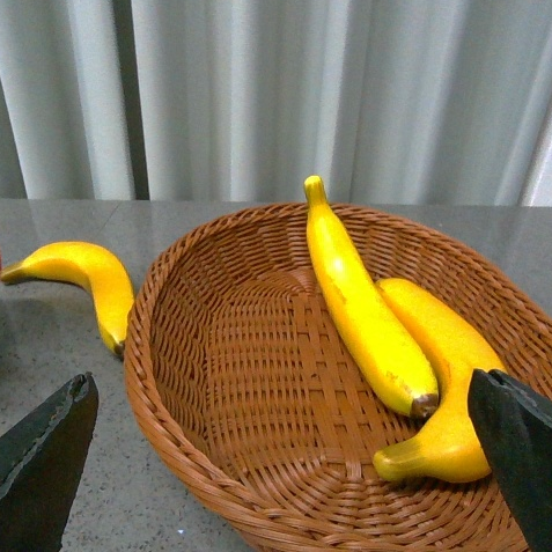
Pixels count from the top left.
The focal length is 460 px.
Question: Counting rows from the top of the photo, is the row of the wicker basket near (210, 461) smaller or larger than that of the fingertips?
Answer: larger

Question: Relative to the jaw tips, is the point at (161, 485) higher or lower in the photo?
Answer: lower

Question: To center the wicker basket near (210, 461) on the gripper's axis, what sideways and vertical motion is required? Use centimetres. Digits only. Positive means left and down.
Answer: [1.7, 8.8]

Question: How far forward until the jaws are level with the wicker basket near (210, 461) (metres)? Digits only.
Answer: 0.049

